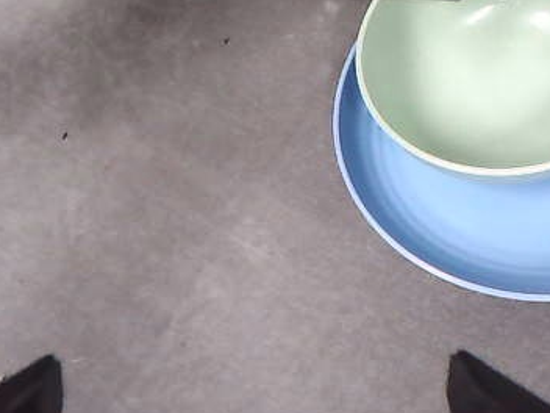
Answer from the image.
Could you estimate how far the point at x=546, y=194 is from the camera?

Estimated at 35.6 cm.

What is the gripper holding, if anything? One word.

Nothing

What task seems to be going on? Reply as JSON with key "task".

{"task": "stacking or unstacking dishes"}

Could you estimate how far the green bowl near x=517, y=38 is from the camera?

About 39.3 cm from the camera.

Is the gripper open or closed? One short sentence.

The gripper is open.

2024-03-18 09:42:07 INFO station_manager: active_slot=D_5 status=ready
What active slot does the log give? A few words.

Active slot D_5

